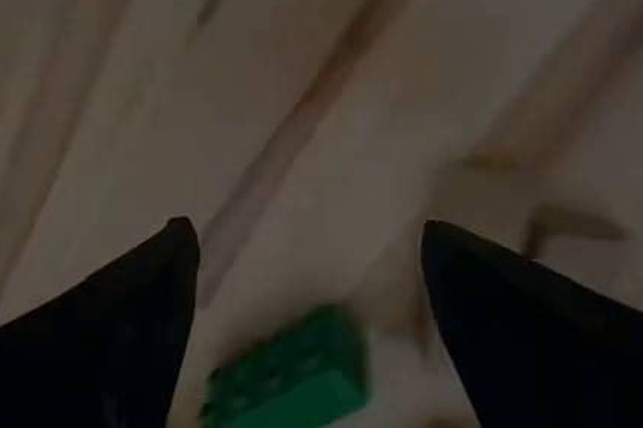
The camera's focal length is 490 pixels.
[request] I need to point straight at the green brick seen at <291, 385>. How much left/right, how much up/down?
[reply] left by 0.4 cm, down by 6.9 cm
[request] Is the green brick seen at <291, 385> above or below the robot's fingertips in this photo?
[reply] below
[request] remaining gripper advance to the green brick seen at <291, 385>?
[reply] 2.9 cm
